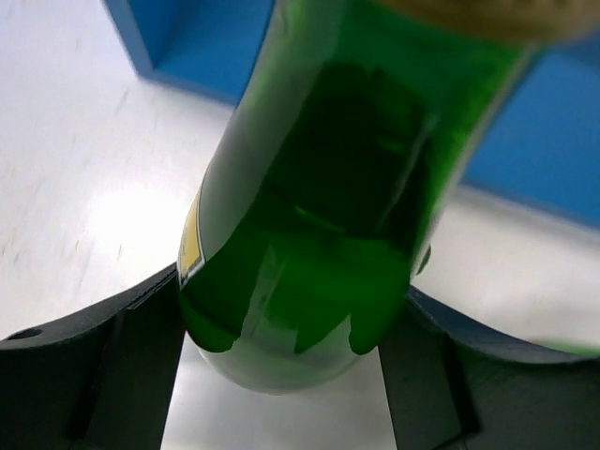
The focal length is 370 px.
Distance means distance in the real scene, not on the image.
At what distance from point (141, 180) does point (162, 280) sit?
10.8 cm

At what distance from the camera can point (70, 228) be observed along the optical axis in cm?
19.6

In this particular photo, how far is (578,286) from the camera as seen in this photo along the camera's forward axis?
0.782 ft

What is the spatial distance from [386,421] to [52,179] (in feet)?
0.751

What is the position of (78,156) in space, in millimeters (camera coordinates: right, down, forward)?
(-123, -40, 203)

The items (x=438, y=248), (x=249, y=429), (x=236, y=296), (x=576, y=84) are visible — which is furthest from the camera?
(x=576, y=84)

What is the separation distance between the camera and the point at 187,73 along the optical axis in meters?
0.210

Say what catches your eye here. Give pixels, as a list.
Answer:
- dark green glass bottle (300,235)

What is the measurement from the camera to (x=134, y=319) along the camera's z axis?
9.4cm

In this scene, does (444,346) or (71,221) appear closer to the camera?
(444,346)

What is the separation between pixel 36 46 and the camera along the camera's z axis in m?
0.210

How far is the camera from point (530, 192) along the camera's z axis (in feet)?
0.773

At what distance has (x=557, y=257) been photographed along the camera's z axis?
0.239 meters

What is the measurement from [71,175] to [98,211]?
2.5 cm

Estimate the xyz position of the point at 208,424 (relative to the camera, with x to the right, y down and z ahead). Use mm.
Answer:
(-47, 103, 190)

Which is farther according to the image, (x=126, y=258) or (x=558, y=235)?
(x=558, y=235)

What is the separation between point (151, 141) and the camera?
0.211 meters

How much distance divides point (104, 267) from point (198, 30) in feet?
0.482
